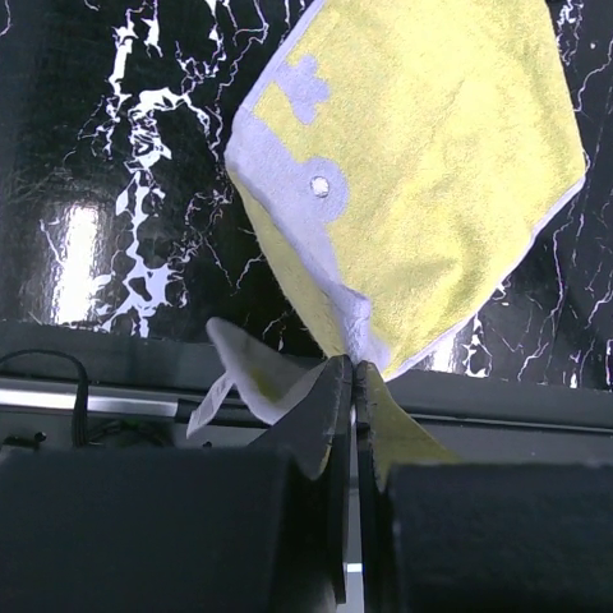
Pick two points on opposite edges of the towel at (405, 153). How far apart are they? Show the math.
Physical size ≈ 21.6 cm
Edge pixels: (278, 48), (526, 252)
Size in pixels = √((526 − 278)² + (252 − 48)²) = 321 px
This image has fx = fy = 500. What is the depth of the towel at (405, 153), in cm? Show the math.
Distance = focal length × physical size ÷ size in pixels = 500 × 21.6 ÷ 321 = 33.6 cm
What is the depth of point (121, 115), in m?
0.304
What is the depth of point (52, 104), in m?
0.291
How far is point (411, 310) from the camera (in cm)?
32.0
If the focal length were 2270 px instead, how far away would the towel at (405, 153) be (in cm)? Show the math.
Distance = focal length × physical size ÷ size in pixels = 2270 × 21.6 ÷ 321 = 152.7 cm
